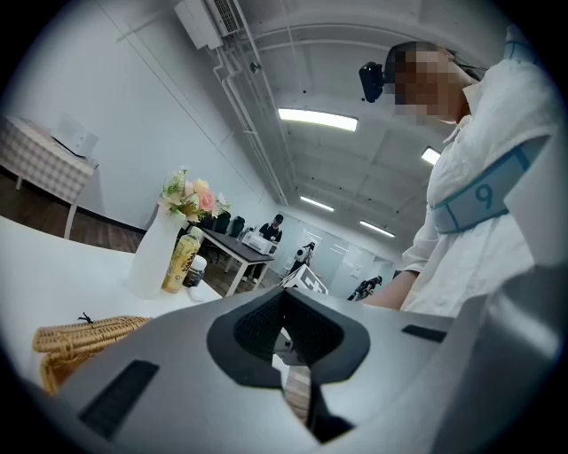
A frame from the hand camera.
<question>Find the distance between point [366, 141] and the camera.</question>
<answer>2.27 metres</answer>
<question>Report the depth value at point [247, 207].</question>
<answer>4.09 metres</answer>
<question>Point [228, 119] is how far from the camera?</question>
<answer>2.30 metres</answer>
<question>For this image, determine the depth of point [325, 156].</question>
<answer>3.36 metres</answer>
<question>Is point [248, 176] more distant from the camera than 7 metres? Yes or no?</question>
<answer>no</answer>
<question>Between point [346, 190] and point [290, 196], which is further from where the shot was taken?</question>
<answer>point [290, 196]</answer>
